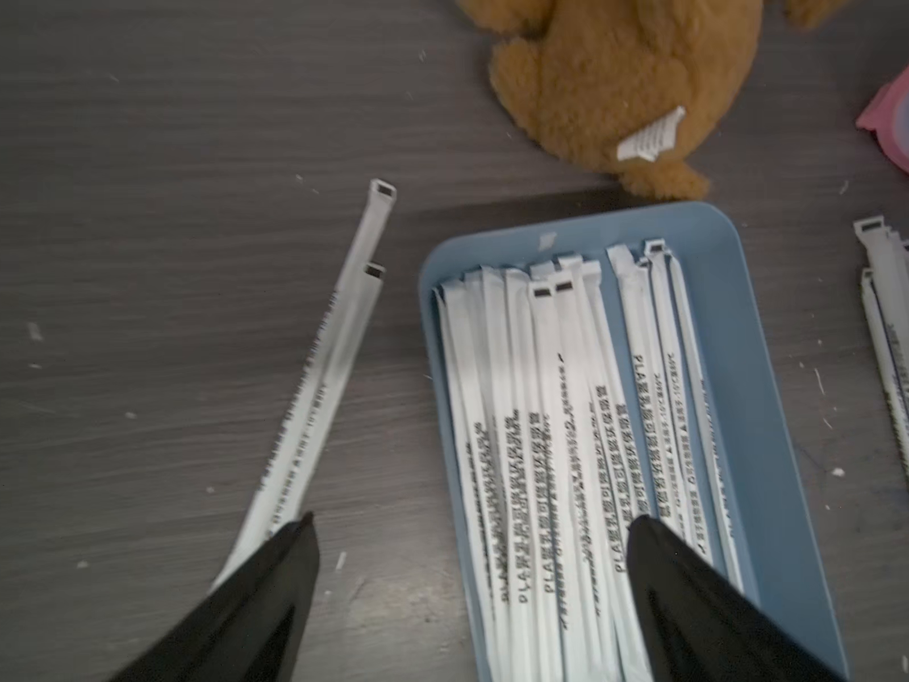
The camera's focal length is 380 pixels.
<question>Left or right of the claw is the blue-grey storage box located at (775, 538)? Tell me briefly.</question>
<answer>Right!</answer>
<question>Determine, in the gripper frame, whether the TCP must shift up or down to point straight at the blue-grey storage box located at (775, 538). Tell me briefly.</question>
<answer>Go down.</answer>
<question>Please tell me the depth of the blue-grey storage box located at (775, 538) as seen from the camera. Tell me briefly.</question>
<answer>Approximately 0.212 m.</answer>
